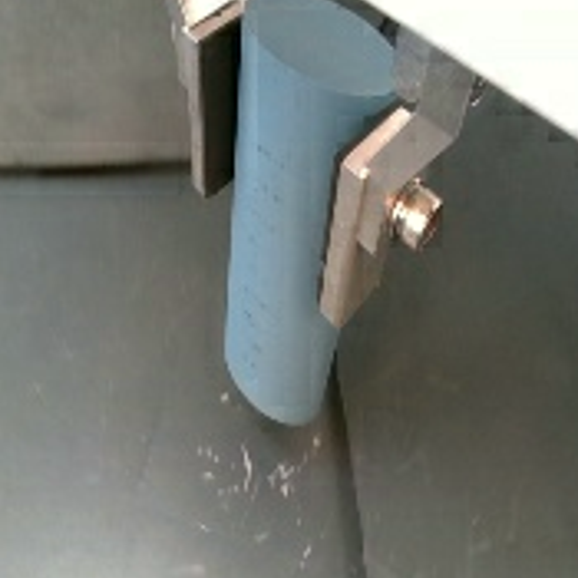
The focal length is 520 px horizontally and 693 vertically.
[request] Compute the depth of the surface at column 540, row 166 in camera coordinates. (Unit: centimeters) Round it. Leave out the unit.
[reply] 19
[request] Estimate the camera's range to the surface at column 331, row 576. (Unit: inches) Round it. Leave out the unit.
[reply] 7
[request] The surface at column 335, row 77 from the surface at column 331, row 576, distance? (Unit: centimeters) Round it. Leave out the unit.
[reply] 13
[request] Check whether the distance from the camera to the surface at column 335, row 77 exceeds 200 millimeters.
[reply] No
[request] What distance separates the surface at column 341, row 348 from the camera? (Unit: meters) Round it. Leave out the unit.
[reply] 0.22
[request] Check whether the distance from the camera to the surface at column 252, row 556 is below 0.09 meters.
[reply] No
